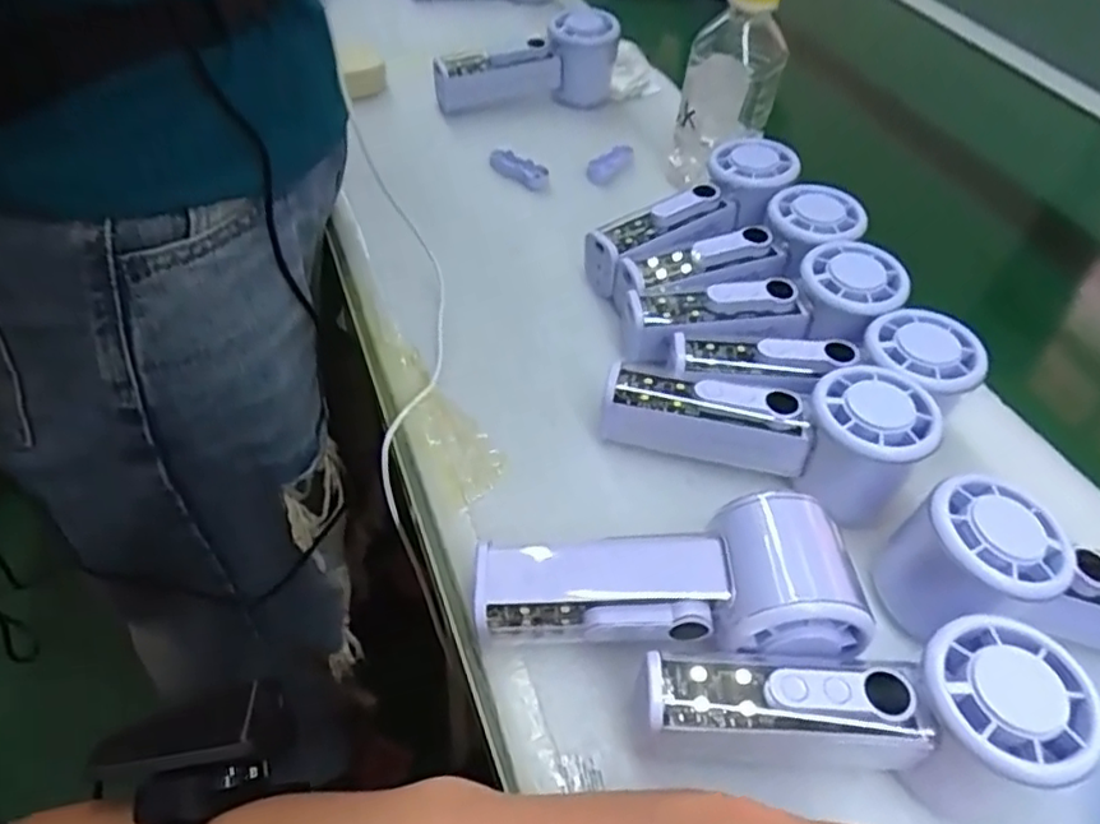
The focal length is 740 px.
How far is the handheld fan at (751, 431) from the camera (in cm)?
36.2
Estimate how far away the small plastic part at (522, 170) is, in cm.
55.2
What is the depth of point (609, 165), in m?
0.564
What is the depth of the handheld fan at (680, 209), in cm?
47.3
